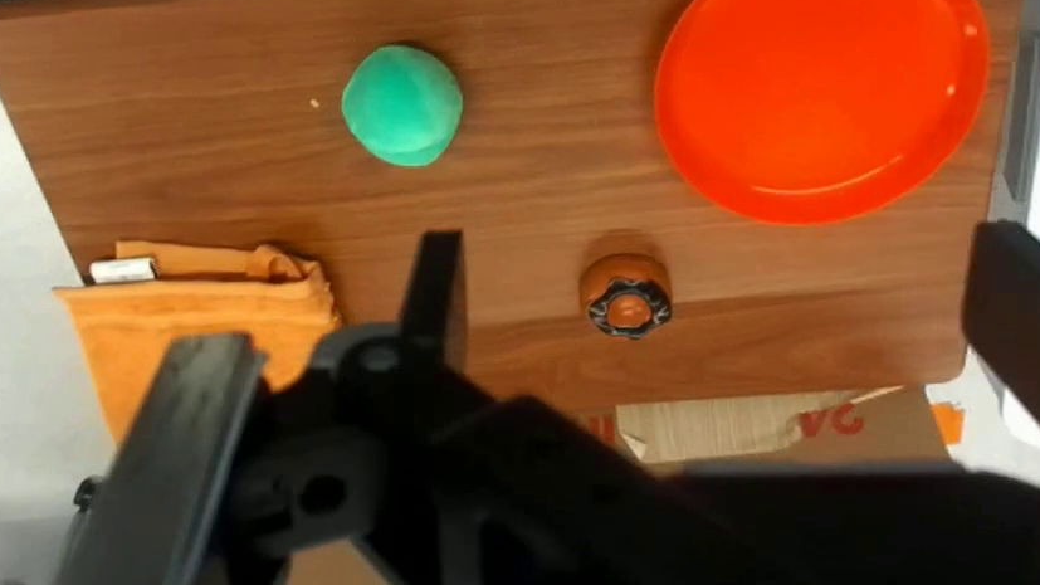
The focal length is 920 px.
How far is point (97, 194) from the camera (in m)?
0.591
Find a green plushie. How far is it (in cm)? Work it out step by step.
Location: (400, 105)
Endpoints: (349, 78), (457, 132)
Size in pixels = √((457 − 349)² + (132 − 78)²) = 121 px
Actual size ≈ 6.6 cm
Distance = focal length × actual size ÷ size in pixels = 920 × 6.6 ÷ 121 = 50.2 cm
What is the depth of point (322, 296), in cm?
59.8
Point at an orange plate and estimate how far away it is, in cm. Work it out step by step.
Location: (823, 79)
Endpoints: (667, 155), (978, 0)
Size in pixels = √((978 − 667)² + (155 − 0)²) = 347 px
Actual size ≈ 18.7 cm
Distance = focal length × actual size ÷ size in pixels = 920 × 18.7 ÷ 347 = 49.6 cm
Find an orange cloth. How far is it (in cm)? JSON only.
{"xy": [190, 311], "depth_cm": 60.8}
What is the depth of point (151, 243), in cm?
61.0
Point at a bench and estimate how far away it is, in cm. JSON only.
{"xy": [531, 200], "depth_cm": 58.7}
